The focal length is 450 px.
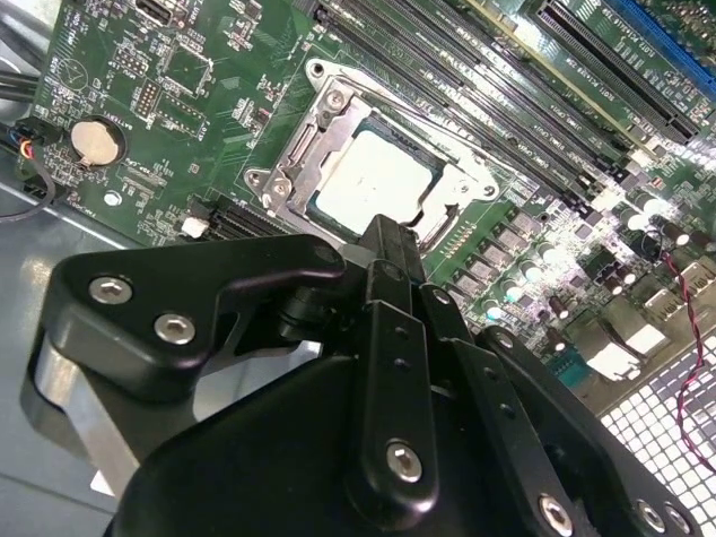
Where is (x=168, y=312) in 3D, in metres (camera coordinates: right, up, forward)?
(-0.031, -0.007, 0.072)

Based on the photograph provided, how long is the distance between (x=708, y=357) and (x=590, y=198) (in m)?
0.092

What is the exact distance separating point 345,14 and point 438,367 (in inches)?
5.61

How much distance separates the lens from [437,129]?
197mm

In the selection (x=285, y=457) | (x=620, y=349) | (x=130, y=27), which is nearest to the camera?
(x=285, y=457)

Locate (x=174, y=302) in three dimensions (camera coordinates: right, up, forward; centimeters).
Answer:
(-3.1, -0.6, 7.5)

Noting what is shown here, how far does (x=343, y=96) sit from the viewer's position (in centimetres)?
18.5

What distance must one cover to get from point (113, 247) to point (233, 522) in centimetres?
20.0

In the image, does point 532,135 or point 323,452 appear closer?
point 323,452

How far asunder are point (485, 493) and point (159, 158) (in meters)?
0.194

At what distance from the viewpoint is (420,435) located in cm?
6.9

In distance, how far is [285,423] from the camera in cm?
6.9

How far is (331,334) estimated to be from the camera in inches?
4.48

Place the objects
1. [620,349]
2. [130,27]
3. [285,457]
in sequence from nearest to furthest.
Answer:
[285,457]
[130,27]
[620,349]

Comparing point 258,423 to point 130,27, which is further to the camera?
point 130,27

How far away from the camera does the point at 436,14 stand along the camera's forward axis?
0.566 ft

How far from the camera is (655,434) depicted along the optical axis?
0.679ft

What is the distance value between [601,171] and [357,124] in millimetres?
111

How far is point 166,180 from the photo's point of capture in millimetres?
210

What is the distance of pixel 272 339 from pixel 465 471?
0.053 m

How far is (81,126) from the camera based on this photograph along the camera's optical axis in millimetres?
191

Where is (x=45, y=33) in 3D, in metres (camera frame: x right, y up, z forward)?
(-0.136, 0.102, 0.192)

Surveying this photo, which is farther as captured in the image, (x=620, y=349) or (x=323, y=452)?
(x=620, y=349)
